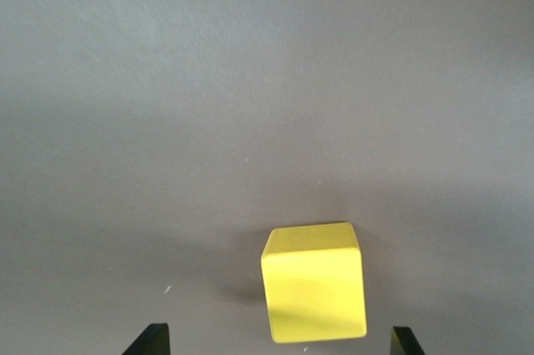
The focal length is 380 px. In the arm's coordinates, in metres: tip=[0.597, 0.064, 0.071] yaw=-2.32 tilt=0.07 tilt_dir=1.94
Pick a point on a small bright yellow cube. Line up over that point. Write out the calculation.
Small bright yellow cube: at (315, 281)
Going straight down, the gripper lands at: (288, 306)
Offset right in the picture: about 0.014 m
Offset up in the picture: about 0.014 m
Picture right, in the arm's axes = (cos(yaw), sin(yaw)) = (cos(-2.32), sin(-2.32)) = (-0.681, -0.732)
Picture up, in the arm's axes = (-sin(yaw), cos(yaw)) = (0.732, -0.681)
Move = offset right * picture right + offset up * picture up = 0.014 * (-0.681, -0.732) + 0.014 * (0.732, -0.681) = (0.001, -0.020) m
Goal = tip + move = (0.597, 0.064) + (0.001, -0.020) = (0.598, 0.044) m
Length of the move = sqrt(0.001^2 + (-0.020)^2) = 0.02002 m
Already lined up (within 0.02 m)? 0.02002 >= 0.02, so no
